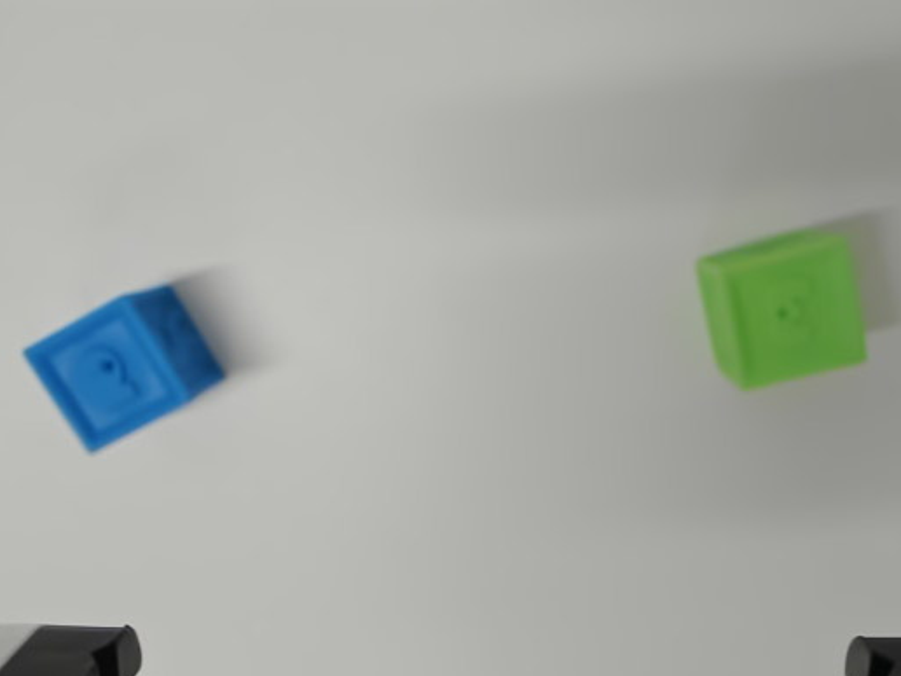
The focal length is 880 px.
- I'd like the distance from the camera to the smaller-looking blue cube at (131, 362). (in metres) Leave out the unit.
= 0.392
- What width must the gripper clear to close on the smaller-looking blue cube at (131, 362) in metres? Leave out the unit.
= 0.069
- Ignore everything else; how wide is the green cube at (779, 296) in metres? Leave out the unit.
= 0.064
